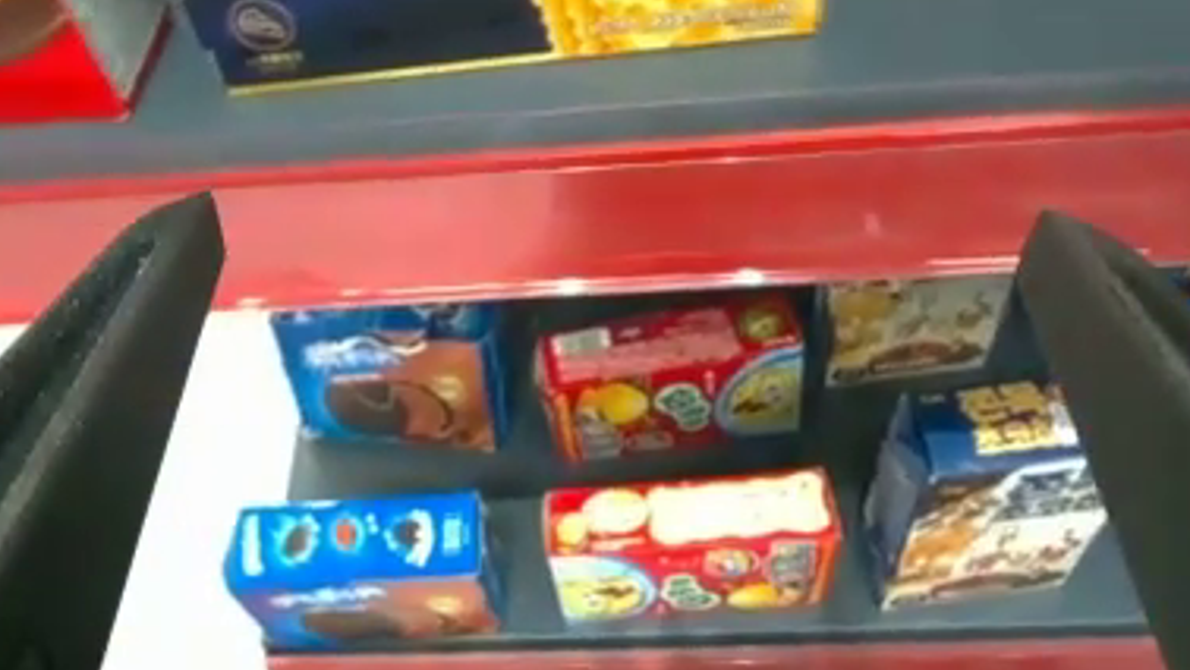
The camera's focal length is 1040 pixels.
The image puts the red shelf lip at column 1100, row 668 at a depth of fifty-five centimetres.
The z-distance from the camera to the dark blue biscuit box at column 360, row 570 is fifty-four centimetres.
The camera is separated from the red box at column 675, row 548 by fifty-four centimetres.
In real life, the red box at column 675, row 548 is about fifteen centimetres long.
The maximum extent of the dark blue biscuit box at column 360, row 570 is roughly fourteen centimetres.
